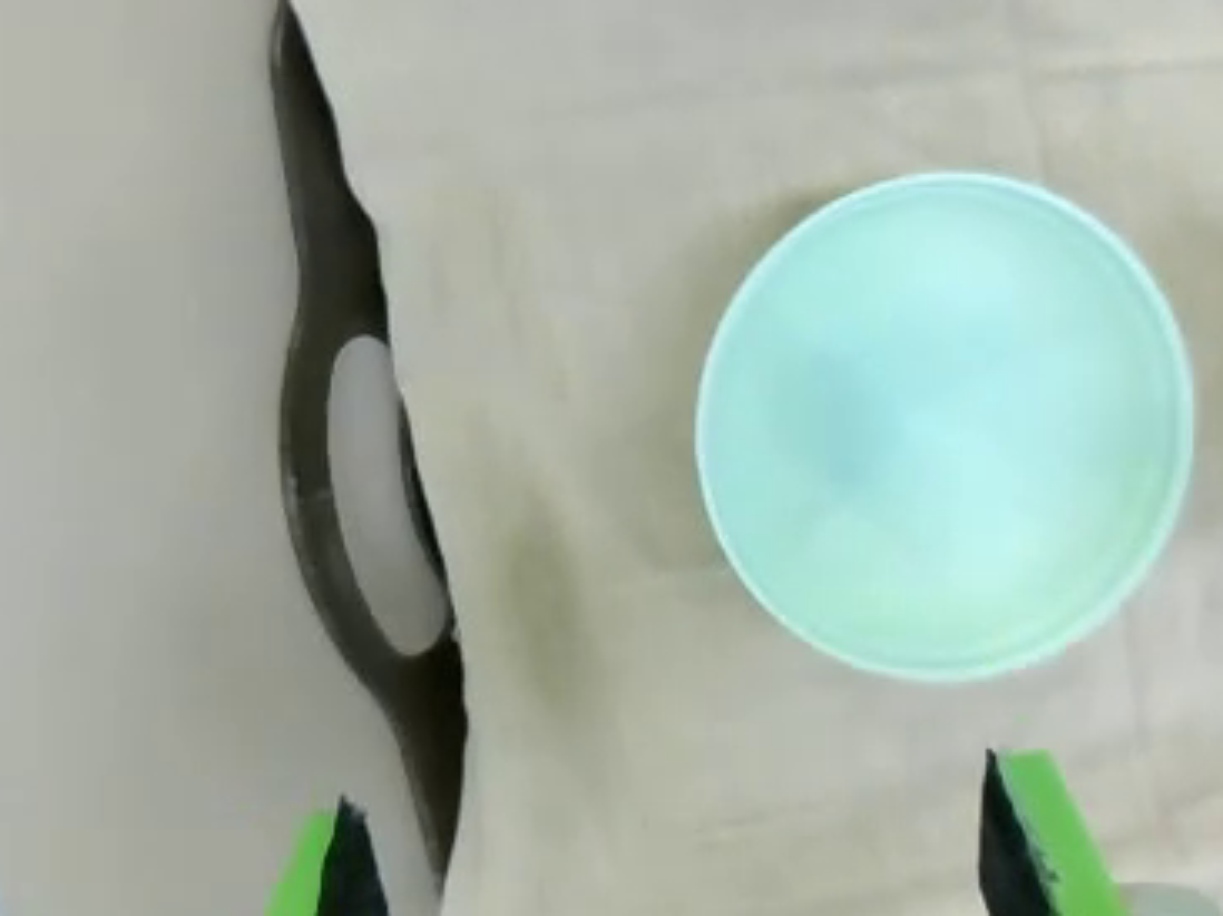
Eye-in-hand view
[request] For a 200 mm opening, is the mint bowl narrow enough? True or false?
[reply] true
[request] Please give distance of the mint bowl at (943, 426) from the tray handle at (352, 513).
[reply] about 157 mm
